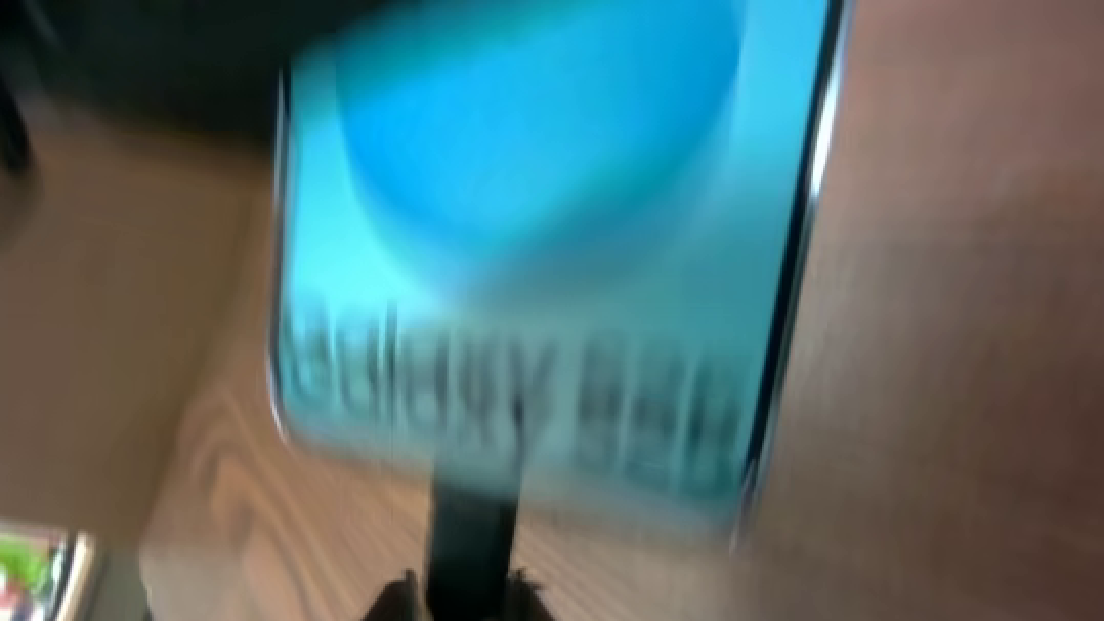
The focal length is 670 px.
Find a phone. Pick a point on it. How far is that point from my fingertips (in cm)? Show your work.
Where the fingertips would meet: pixel (459, 611), depth ~ 9.5 cm
Phone: pixel (552, 154), depth ~ 7.9 cm
Ahead = object depth - fingertip depth = 7.9 - 9.5 = -1.6 cm
Right of the fingertips ~ 1.1 cm
Down from the fingertips ~ -6.0 cm
Distance = sqrt(ahead**2 + right**2 + down**2) = sqrt((-1.6)**2 + 1.1**2 + (-6.0)**2) = 6.3 cm
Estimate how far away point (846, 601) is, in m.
0.153
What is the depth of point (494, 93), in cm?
8.1
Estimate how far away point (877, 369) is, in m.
0.161
